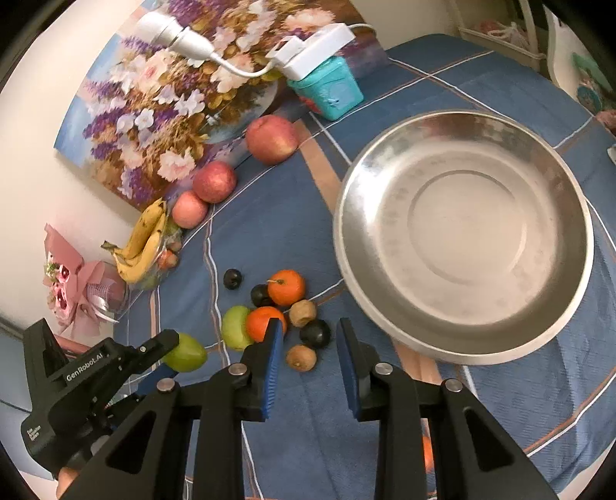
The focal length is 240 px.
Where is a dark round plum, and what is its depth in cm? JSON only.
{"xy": [315, 334], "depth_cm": 18.8}
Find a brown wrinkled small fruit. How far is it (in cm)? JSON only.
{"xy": [301, 358], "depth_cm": 18.5}
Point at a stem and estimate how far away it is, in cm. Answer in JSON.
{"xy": [282, 282], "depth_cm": 21.4}
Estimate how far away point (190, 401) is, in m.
0.065
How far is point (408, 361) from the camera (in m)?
0.155
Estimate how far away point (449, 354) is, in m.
0.117
